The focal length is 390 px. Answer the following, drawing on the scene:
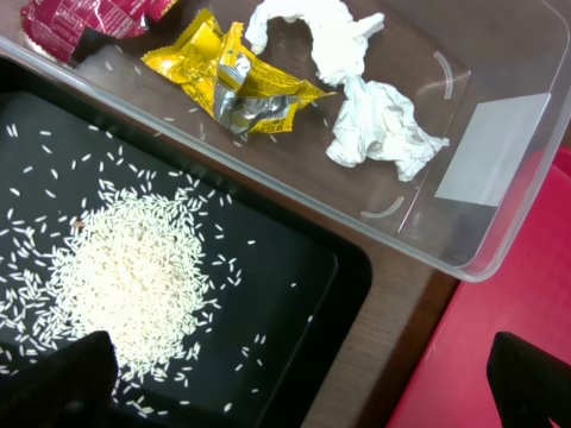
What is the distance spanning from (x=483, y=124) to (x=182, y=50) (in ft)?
0.710

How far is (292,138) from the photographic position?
0.921ft

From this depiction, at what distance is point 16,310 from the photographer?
24.8cm

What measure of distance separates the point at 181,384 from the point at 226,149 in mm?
169

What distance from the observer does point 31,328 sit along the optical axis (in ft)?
0.823

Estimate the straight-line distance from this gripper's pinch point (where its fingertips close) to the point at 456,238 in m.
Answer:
0.184

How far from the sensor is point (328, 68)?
258mm

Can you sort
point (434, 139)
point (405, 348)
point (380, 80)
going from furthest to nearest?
point (405, 348) → point (380, 80) → point (434, 139)

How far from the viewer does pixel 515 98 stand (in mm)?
257

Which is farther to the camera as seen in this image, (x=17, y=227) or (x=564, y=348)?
(x=564, y=348)

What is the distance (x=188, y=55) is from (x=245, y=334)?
0.641 feet

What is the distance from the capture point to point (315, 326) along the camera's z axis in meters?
0.292

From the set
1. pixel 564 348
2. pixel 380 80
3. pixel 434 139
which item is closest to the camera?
pixel 434 139

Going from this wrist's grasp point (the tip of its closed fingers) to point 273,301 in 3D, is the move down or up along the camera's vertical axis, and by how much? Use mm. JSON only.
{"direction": "down", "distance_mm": 31}

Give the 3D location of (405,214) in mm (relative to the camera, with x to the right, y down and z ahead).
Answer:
(97, 0, 307)

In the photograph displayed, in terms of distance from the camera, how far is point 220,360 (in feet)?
0.922

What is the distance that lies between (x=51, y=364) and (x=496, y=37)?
1.028ft

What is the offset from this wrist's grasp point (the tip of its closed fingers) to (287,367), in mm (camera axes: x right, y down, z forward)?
(-2, 83, 198)

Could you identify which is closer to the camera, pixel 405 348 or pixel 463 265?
pixel 463 265

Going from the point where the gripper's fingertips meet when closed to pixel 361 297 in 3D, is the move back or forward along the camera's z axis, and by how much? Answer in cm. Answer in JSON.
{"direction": "forward", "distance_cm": 17.2}

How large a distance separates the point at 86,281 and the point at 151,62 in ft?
0.480

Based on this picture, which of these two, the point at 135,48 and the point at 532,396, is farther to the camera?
the point at 135,48

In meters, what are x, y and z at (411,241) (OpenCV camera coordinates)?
(0.101, 0.022, 0.305)

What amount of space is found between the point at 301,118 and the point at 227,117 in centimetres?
6.4

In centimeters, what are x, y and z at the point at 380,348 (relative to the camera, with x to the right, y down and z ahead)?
(7.8, 11.2, 31.4)

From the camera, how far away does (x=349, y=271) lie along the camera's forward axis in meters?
0.285

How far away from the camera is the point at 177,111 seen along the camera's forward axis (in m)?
0.261
